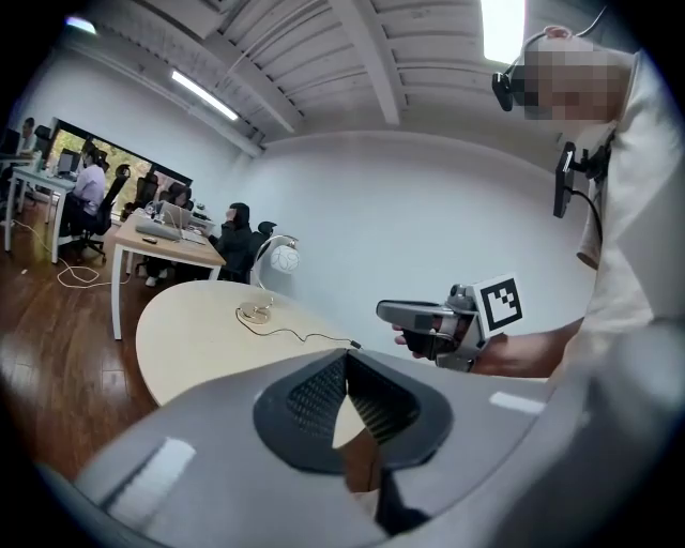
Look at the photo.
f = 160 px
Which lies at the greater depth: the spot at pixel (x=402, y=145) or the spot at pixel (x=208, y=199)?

the spot at pixel (x=208, y=199)

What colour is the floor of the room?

The floor is brown.

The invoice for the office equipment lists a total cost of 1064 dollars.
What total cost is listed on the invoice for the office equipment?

1064 dollars

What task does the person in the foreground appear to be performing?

Using a hand-held device at a table

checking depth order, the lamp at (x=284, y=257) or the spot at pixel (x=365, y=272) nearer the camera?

the lamp at (x=284, y=257)

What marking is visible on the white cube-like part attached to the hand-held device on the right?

A black-and-white square marker

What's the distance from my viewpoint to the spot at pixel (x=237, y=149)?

about 2.60 m

